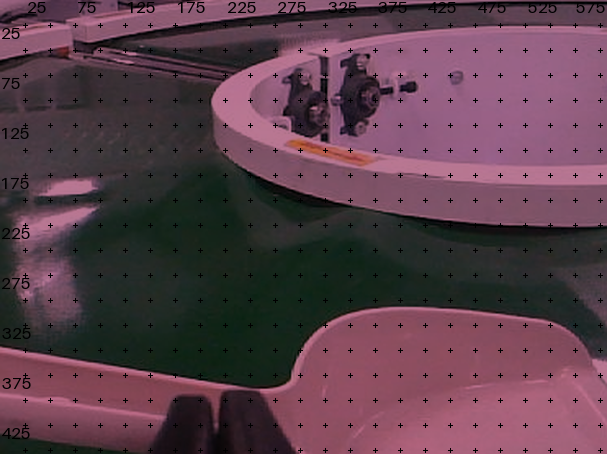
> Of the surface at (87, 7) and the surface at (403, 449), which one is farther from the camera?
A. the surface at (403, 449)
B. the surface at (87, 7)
B.
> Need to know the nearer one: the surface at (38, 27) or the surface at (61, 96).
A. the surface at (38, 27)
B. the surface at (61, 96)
B.
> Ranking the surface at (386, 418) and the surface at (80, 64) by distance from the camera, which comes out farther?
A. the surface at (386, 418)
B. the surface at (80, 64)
B.
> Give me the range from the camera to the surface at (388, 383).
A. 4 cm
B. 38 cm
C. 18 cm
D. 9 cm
B.
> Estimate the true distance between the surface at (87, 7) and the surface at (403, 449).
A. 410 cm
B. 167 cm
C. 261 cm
B.
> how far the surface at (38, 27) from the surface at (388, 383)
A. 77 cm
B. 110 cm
B.
